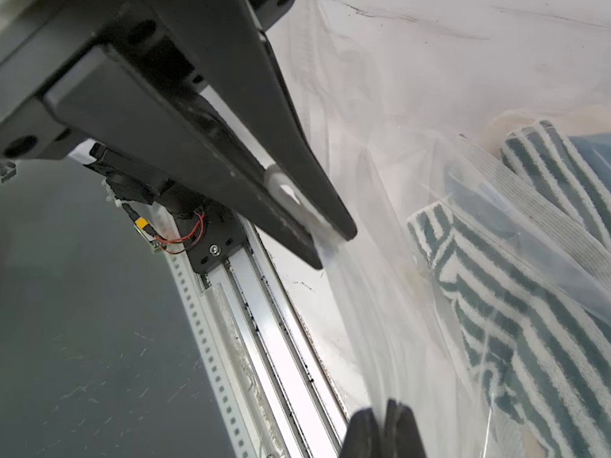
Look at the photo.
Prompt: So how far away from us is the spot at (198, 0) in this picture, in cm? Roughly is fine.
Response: 10 centimetres.

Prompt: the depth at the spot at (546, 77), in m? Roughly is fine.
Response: 0.42 metres.

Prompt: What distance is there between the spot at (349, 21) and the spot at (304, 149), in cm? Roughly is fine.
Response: 51 centimetres.

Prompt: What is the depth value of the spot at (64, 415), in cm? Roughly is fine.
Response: 52 centimetres.

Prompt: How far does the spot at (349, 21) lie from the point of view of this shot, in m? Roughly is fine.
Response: 0.57 metres.

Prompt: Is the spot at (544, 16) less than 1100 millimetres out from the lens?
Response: Yes.

